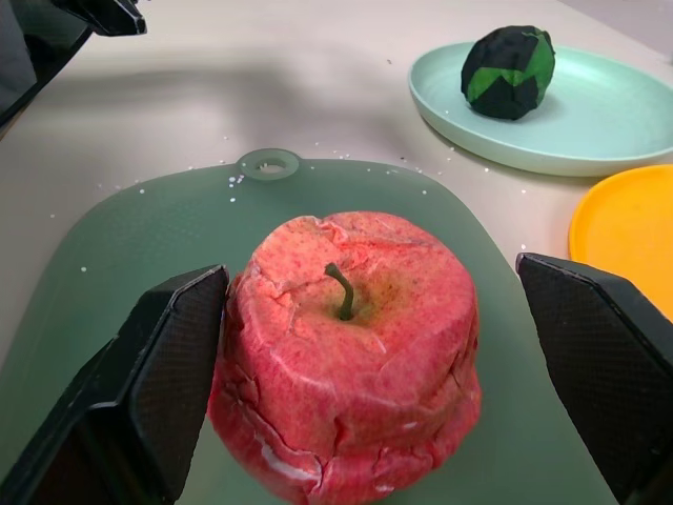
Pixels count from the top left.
Q: Straight-line distance, the surface at (530, 91) to the surface at (545, 229), in millimetres?
A: They're about 129mm apart.
Q: Compared with the surface at (462, 199), is the surface at (276, 380) closer to the camera? Answer yes or no.
A: Yes.
Q: How far apart, point to point, are the surface at (411, 248) and the surface at (452, 75), in millimetres?
A: They're about 307mm apart.
